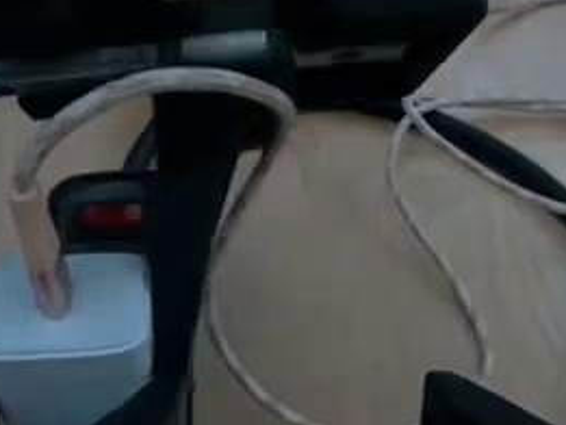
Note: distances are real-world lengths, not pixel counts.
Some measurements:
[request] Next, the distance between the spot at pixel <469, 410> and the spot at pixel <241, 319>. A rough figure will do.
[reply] around 15 cm
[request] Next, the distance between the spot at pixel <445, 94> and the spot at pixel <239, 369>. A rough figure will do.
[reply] around 17 cm
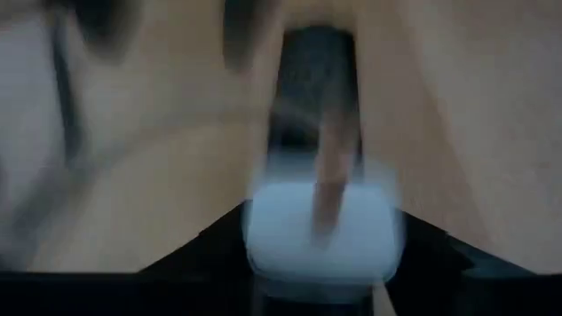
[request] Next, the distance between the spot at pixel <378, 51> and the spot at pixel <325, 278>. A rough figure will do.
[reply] around 15 cm
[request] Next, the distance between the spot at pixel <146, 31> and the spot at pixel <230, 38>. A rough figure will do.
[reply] around 6 cm
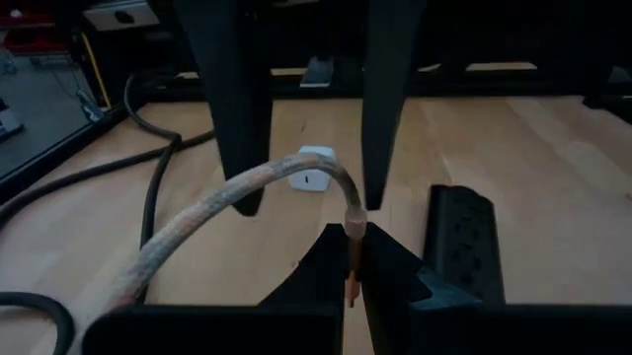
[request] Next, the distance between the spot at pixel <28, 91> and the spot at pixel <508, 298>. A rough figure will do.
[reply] around 449 cm
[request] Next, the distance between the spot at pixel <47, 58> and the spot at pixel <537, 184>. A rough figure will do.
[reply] around 446 cm
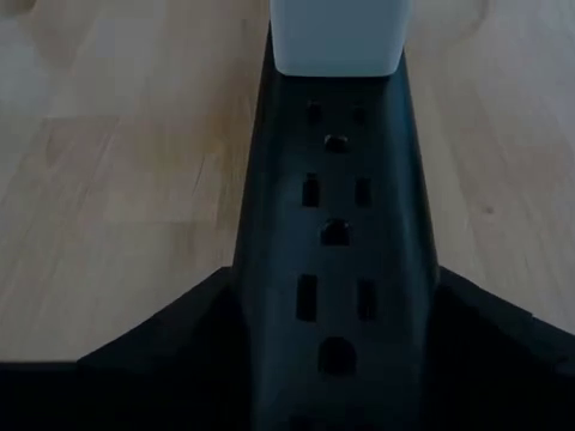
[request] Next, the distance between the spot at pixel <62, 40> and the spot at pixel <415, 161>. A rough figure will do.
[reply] around 17 cm
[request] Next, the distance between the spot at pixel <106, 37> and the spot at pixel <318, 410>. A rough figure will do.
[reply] around 18 cm
